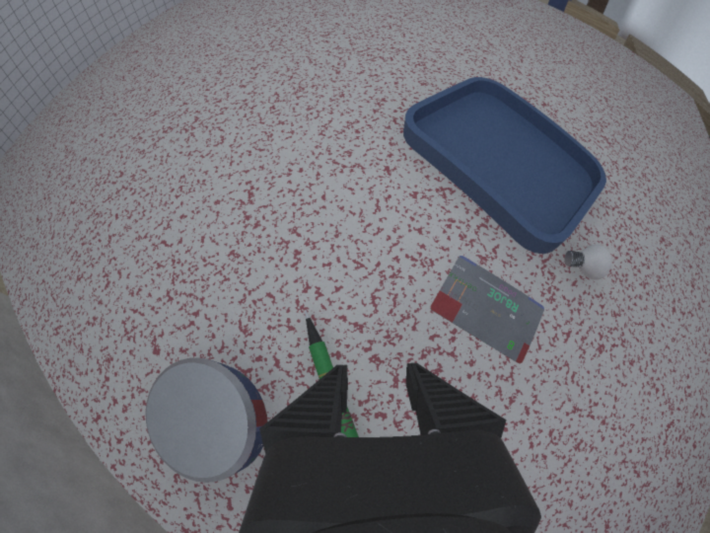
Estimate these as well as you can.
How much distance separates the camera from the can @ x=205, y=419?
0.172 m.
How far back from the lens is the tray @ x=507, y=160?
0.291 m.
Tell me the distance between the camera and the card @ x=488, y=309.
0.233 m.
